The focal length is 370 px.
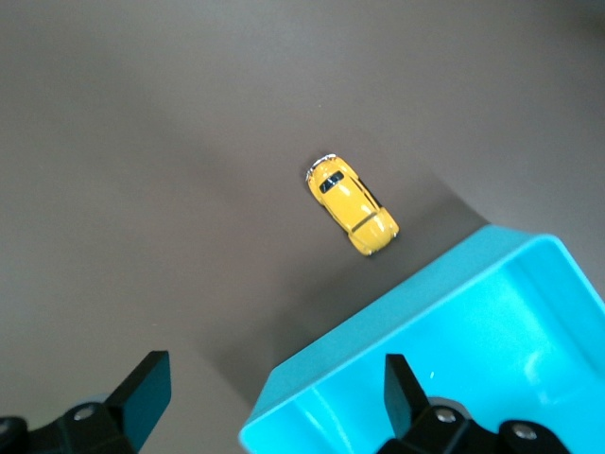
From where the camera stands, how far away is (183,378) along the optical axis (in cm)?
43.8

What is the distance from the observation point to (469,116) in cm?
35.6

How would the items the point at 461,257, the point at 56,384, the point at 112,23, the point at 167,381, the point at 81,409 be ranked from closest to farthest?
the point at 81,409 → the point at 167,381 → the point at 461,257 → the point at 112,23 → the point at 56,384

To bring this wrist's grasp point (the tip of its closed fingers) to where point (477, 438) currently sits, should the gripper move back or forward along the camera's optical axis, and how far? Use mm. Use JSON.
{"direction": "back", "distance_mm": 63}

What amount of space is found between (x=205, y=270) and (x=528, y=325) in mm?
358

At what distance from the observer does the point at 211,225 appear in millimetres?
397

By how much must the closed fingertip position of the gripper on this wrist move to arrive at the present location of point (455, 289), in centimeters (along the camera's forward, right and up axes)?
(11.0, 12.4, 1.4)

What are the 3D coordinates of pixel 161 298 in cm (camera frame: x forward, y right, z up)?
(41.9, -16.5, -8.0)

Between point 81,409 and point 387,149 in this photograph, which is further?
point 387,149

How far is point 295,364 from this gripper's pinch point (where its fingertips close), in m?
0.236

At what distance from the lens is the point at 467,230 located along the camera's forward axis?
37.9cm

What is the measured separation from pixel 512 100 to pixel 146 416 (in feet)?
1.276

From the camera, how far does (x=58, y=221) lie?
0.409 m

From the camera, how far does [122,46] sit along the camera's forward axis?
1.203 ft

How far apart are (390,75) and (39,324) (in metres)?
0.491

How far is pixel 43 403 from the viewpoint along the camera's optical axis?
46.0 cm

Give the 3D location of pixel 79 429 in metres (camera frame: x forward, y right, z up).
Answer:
(0.098, -0.061, -0.055)

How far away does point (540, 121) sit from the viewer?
35.2 centimetres

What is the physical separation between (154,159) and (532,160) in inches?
15.22

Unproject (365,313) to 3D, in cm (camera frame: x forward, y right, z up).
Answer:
(38.1, 6.3, -8.9)

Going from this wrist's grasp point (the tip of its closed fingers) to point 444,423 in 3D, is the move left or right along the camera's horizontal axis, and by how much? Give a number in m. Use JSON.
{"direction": "right", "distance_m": 0.049}

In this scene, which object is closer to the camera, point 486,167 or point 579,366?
point 486,167

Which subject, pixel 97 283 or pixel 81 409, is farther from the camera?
pixel 97 283

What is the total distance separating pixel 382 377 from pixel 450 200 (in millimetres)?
213

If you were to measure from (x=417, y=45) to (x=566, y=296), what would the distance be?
26.7cm

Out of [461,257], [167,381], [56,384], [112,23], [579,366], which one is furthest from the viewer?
[56,384]

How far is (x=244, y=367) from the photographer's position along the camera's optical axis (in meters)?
0.429
